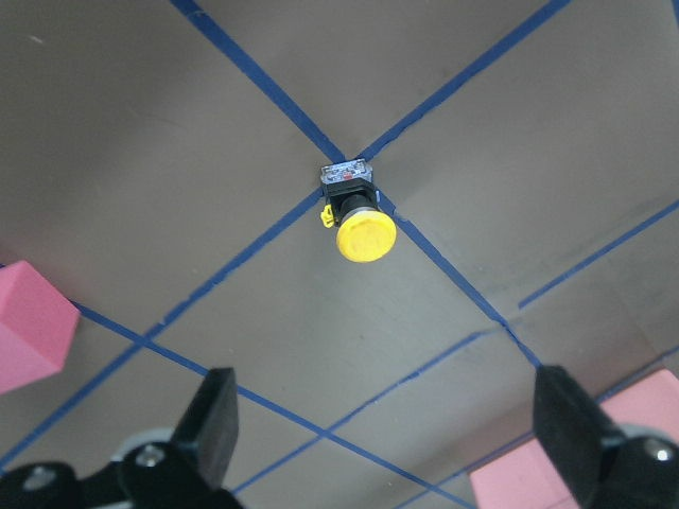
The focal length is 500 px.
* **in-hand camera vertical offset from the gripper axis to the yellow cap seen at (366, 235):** 1.9 centimetres up
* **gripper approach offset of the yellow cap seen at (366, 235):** 14.9 centimetres
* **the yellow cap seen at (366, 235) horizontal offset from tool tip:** 0.3 centimetres to the left
